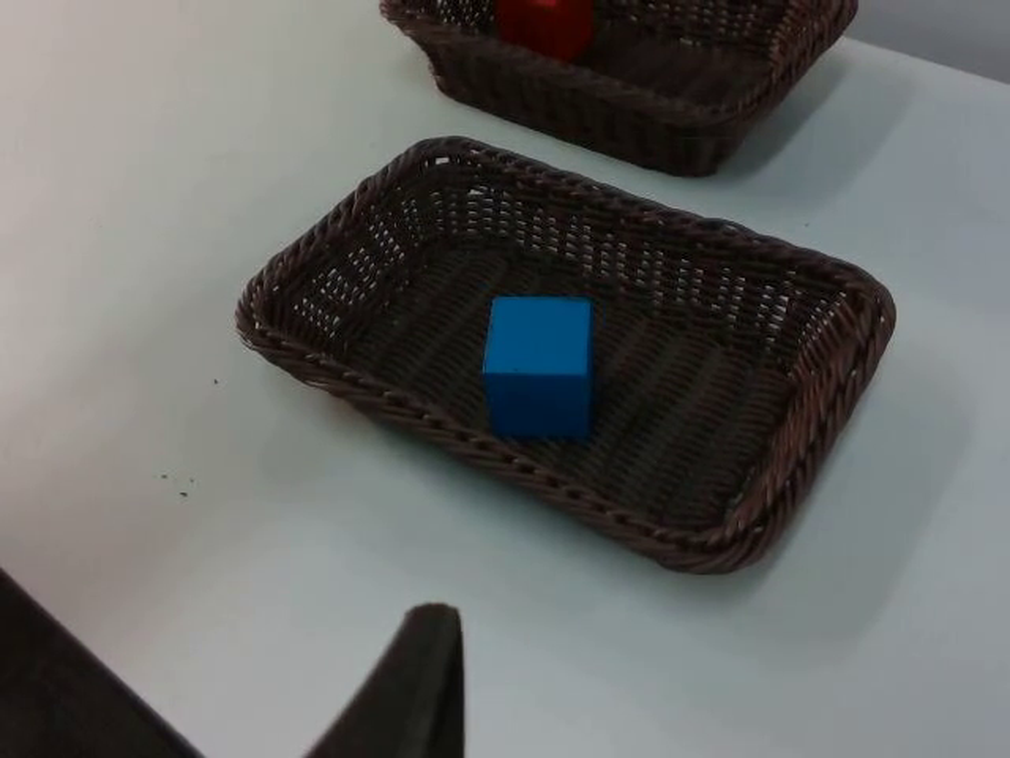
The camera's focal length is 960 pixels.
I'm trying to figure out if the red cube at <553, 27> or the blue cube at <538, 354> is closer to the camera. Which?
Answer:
the blue cube
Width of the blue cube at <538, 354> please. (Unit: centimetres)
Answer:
approx. 5.0 centimetres
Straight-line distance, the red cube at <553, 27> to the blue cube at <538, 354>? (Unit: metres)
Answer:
approx. 0.319 metres
